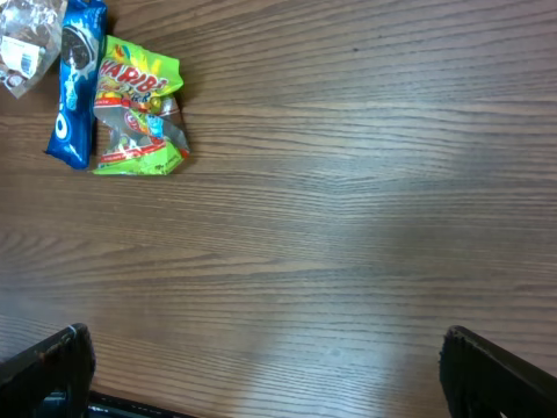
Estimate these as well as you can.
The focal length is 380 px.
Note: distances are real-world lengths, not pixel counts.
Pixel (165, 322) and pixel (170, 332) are 1.4 centimetres apart.
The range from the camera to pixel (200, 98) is 41.7 centimetres.
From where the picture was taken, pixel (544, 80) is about 32.9 centimetres away.
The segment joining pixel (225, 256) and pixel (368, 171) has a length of 18.1 centimetres.
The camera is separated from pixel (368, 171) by 37.5 centimetres.
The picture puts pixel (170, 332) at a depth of 45.4 centimetres.
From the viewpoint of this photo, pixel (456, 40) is 34.4 centimetres away.
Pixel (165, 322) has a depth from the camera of 45.5 centimetres.
